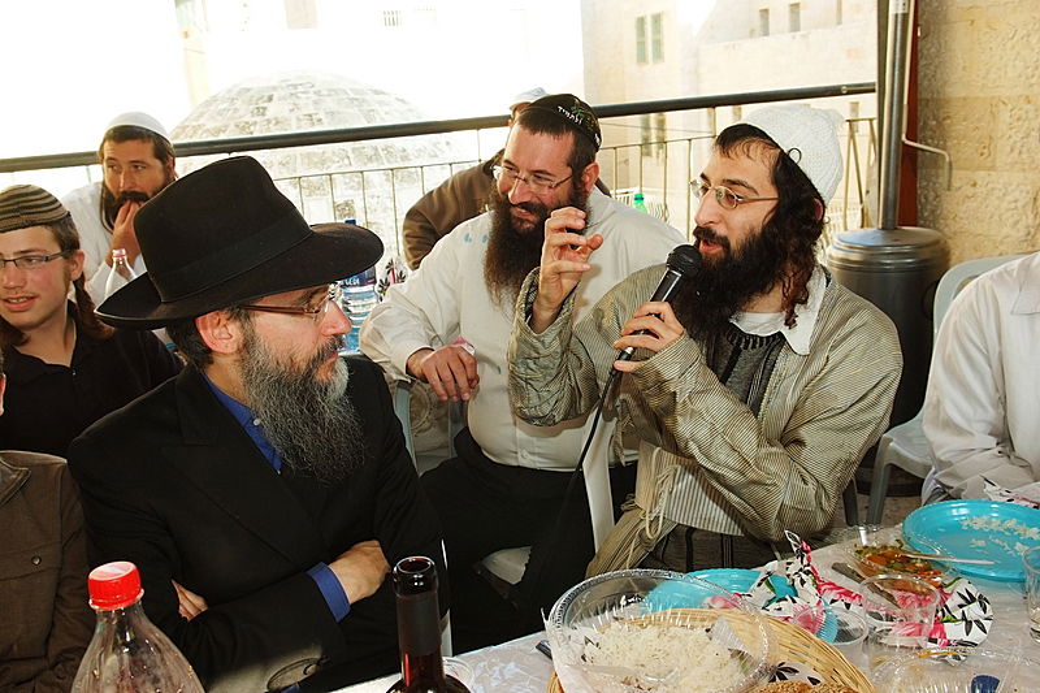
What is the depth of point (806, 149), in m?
1.392
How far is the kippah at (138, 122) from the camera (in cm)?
231.0
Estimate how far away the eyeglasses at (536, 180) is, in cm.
177.0
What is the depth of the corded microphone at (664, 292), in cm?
140.0
